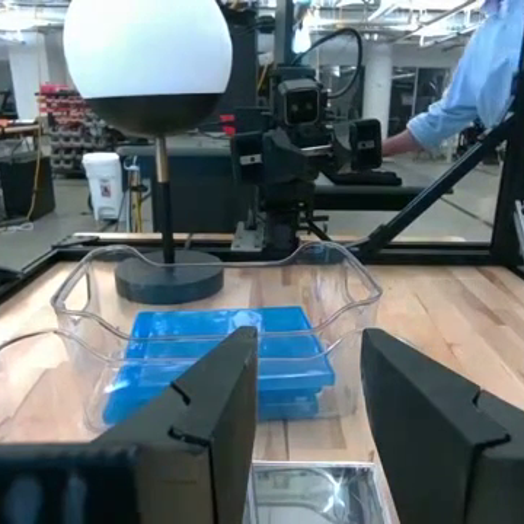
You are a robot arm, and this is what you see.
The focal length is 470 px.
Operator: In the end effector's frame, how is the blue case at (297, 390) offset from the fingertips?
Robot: 0.8 centimeters to the right / 14.1 centimeters down / 18.8 centimeters forward
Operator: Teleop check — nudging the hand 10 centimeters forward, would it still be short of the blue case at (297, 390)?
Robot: yep
